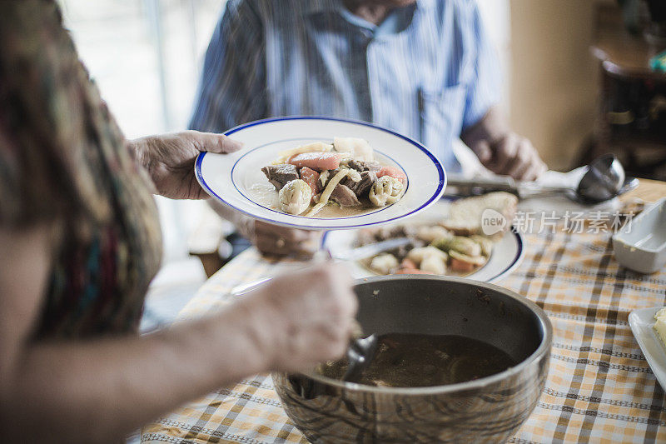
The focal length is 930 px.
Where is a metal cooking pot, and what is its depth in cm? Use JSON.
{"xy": [430, 403], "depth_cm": 77.2}
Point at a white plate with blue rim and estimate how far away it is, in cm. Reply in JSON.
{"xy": [297, 132], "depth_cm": 113.3}
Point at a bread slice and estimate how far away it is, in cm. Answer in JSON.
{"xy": [475, 210], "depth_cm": 127.4}
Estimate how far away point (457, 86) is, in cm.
160.3
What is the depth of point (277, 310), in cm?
75.5
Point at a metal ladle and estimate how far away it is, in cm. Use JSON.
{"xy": [583, 192], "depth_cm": 129.3}
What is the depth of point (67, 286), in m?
0.735
